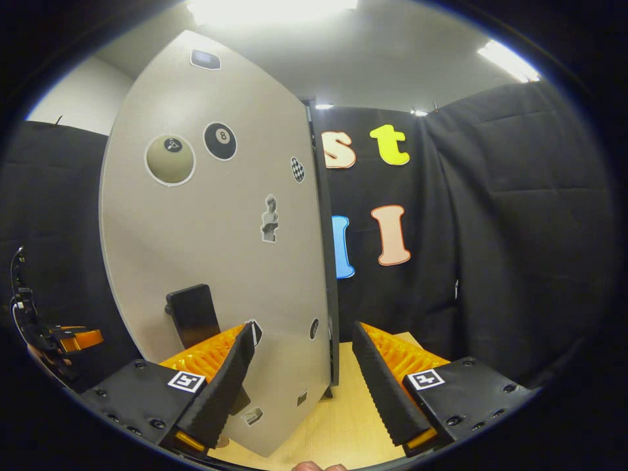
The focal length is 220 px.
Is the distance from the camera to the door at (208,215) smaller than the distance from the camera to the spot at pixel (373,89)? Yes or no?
yes

